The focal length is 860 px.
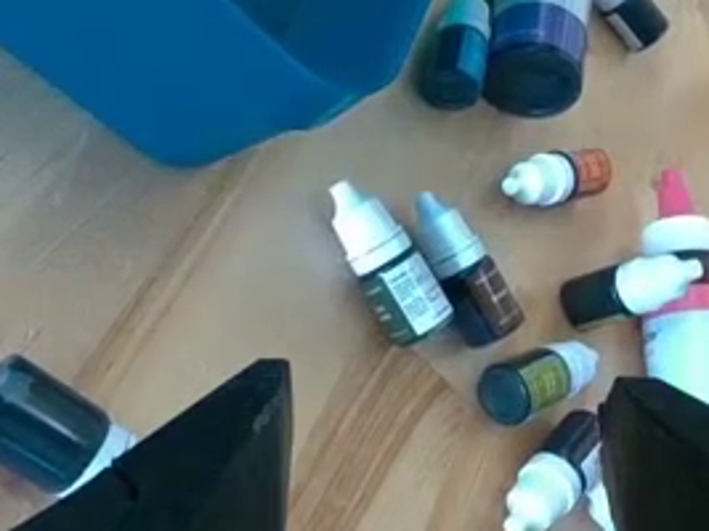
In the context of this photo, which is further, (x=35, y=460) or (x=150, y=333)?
(x=150, y=333)

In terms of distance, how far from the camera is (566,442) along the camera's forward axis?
26.5 centimetres

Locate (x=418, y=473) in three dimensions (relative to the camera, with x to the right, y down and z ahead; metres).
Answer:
(0.018, 0.059, 0.246)

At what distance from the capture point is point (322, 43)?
22.4cm

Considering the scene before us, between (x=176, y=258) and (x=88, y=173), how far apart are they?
30mm

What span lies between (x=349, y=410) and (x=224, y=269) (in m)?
0.052

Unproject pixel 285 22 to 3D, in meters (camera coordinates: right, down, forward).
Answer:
(-0.021, -0.075, 0.263)

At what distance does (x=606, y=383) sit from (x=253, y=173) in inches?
5.98

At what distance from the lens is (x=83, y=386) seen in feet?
0.646

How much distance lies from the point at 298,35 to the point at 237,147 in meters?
0.063

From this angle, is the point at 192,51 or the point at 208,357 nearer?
the point at 192,51

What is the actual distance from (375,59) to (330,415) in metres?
0.099

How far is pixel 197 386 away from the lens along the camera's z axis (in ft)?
0.701

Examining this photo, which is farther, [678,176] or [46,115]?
[678,176]

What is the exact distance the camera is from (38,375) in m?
0.176

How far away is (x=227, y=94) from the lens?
183mm

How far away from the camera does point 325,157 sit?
0.851 ft

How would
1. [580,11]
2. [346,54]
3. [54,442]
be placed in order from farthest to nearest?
[580,11] > [346,54] > [54,442]

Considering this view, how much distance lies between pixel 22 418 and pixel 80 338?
0.106 feet

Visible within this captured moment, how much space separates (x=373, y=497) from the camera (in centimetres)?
23.4

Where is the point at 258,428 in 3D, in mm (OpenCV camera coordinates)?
(-9, 16, 83)

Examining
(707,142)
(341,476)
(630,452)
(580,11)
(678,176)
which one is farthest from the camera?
(707,142)

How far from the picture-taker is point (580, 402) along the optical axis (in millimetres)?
295
